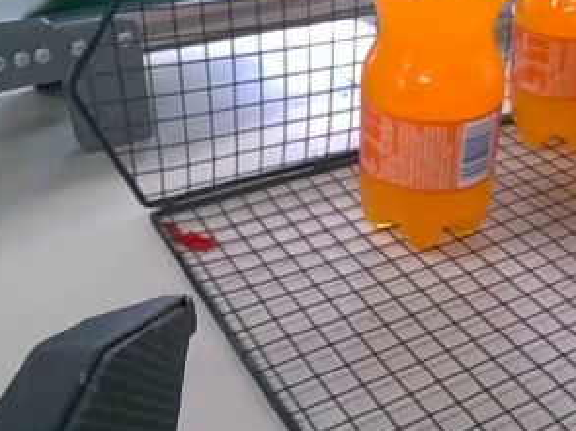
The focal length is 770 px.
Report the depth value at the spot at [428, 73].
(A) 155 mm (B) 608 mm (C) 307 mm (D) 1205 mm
C
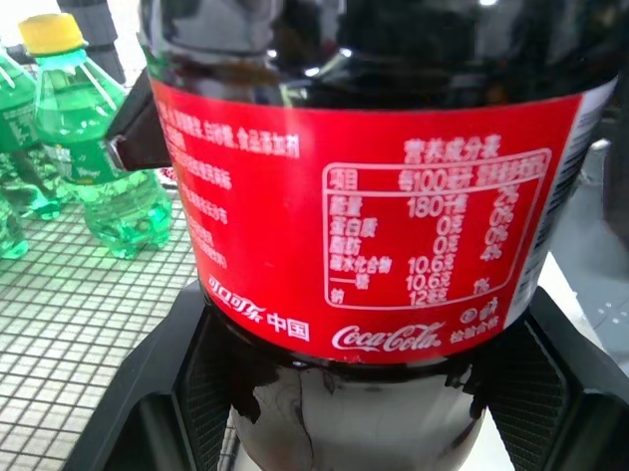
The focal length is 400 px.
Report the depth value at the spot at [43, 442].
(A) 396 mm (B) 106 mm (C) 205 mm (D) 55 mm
C
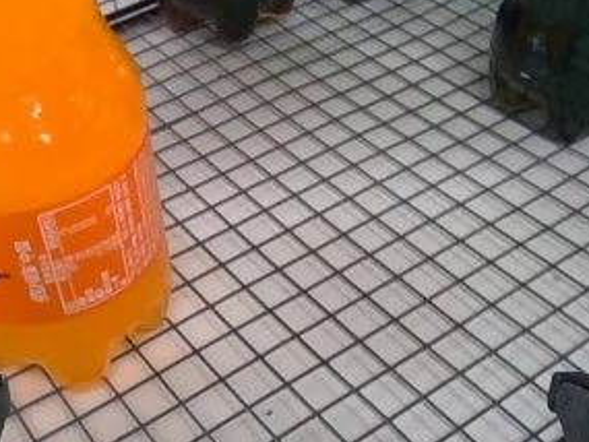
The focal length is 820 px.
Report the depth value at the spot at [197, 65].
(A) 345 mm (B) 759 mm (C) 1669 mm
A
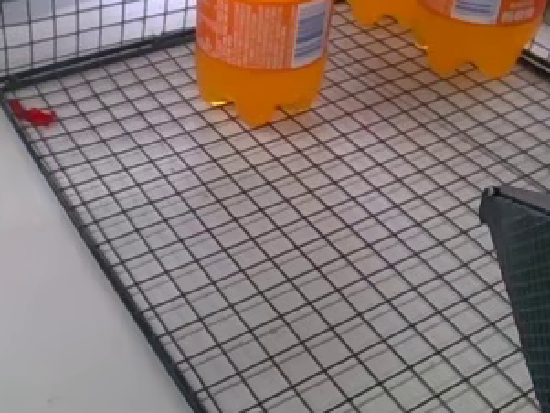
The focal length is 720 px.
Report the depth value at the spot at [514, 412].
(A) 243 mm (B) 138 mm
A
